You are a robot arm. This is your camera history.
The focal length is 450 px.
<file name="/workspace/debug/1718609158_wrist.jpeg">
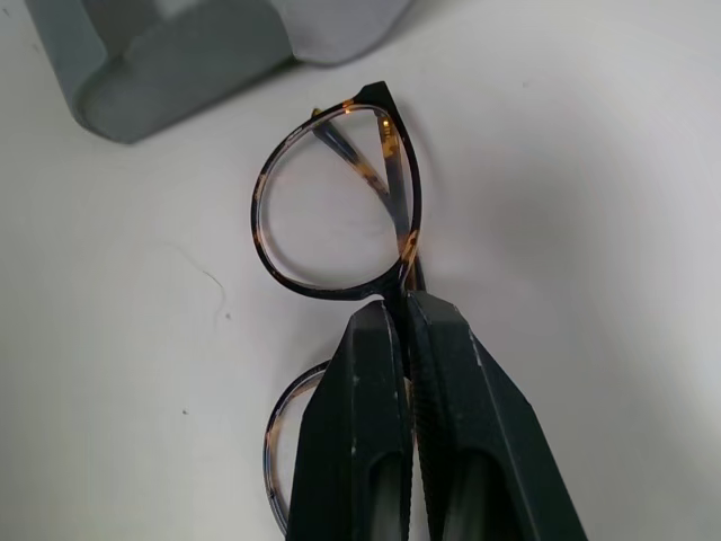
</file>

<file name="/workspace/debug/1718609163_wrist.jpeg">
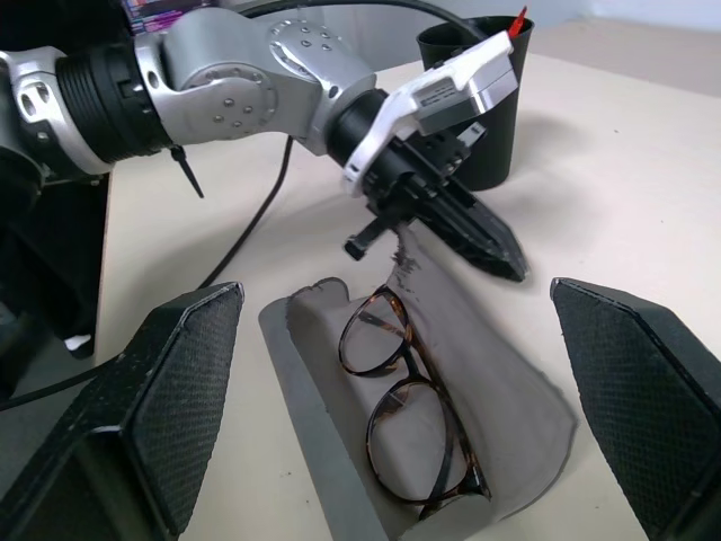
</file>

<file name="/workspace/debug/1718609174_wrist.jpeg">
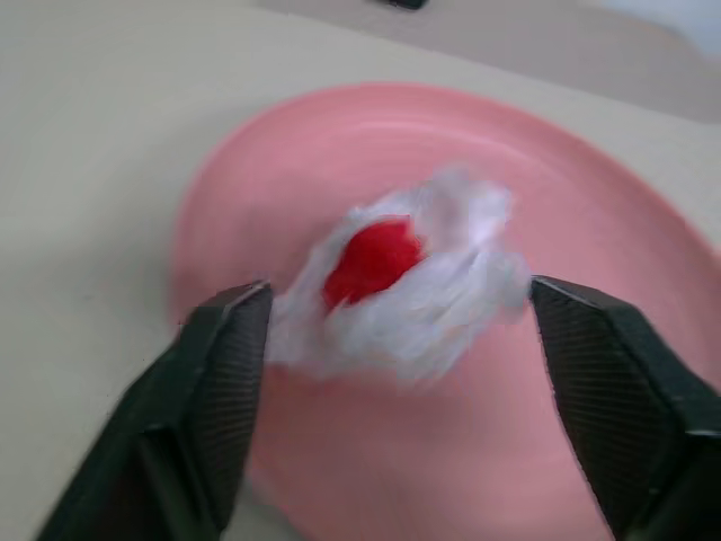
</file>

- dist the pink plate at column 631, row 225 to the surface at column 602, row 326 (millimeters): 154
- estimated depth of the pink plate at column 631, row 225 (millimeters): 199
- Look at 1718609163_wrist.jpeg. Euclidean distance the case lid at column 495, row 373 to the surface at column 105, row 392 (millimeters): 193
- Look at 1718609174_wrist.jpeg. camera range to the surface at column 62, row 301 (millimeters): 134
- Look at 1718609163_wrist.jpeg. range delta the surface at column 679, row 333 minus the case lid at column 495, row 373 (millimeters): -151
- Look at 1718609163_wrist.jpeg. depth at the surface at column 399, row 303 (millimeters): 267
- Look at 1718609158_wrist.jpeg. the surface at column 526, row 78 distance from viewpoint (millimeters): 136
